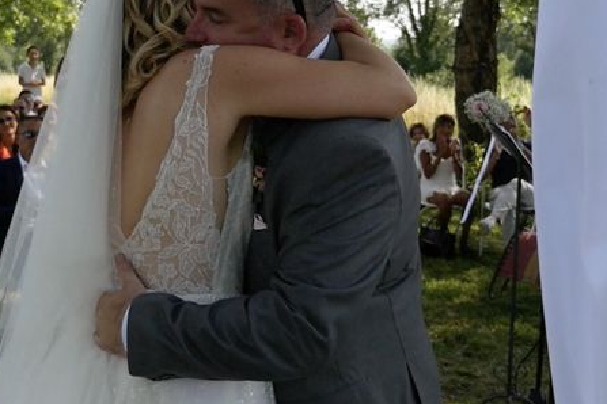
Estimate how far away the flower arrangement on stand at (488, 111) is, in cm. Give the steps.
Opposite edges: (464, 108), (511, 109)
Physical span ≈ 28.8 cm
Span in pixels = √((511 − 464)² + (109 − 108)²) = 47 px
Focal length ≈ 960 px
Depth = focal length × physical span ÷ span in pixels = 960 × 28.8 ÷ 47 = 588.3 cm
